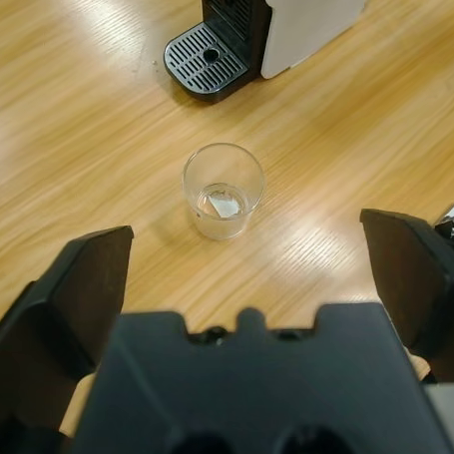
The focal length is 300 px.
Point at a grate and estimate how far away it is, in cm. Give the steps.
Pixel: (203, 64)
Edge pixels: (179, 37), (224, 86)
Size in pixels = sqrt((224 - 179)^2 + (86 - 37)^2) = 67 px
Real size ≈ 8.0 cm
Depth = focal length * real size / size in pixels = 300 * 8.0 / 67 = 35.8 cm
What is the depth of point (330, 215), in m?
0.347
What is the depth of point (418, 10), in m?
0.430
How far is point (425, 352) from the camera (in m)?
0.086
